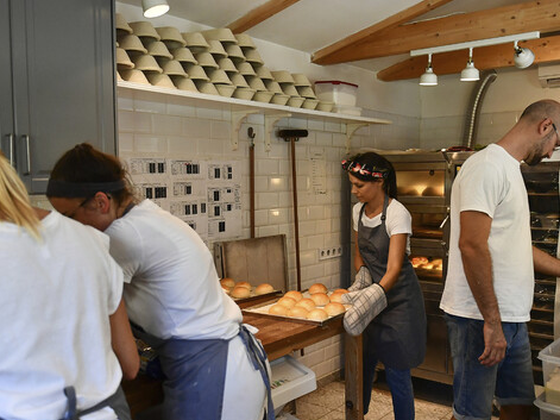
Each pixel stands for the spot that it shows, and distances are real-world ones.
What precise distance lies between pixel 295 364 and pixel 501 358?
0.96 m

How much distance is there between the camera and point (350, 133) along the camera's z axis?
503 cm

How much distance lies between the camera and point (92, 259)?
1.55 meters

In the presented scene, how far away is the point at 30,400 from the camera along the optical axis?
141cm

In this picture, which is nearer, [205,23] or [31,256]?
[31,256]

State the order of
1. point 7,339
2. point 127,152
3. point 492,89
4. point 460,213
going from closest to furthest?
point 7,339 → point 460,213 → point 127,152 → point 492,89

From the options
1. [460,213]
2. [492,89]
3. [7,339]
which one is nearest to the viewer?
[7,339]

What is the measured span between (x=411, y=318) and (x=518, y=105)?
2.81 m

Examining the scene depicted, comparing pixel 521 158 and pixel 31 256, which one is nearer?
pixel 31 256

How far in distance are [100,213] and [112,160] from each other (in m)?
0.19

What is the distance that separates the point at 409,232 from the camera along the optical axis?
138 inches

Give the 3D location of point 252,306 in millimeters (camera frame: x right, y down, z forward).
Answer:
(-156, 551, 3368)

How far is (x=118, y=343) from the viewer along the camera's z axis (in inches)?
69.2

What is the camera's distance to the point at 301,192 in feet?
15.2

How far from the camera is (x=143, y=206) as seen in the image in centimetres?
202

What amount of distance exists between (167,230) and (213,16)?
2182 mm

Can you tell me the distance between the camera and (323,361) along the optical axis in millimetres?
4838

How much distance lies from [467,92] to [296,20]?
2.37 metres

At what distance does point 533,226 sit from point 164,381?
3137 millimetres

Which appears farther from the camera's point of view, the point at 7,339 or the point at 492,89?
the point at 492,89

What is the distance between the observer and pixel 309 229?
185 inches

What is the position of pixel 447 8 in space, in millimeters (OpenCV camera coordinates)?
(1336, -1600, 4745)

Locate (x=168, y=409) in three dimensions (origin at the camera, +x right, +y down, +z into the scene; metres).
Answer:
(-0.40, 0.72, 2.11)
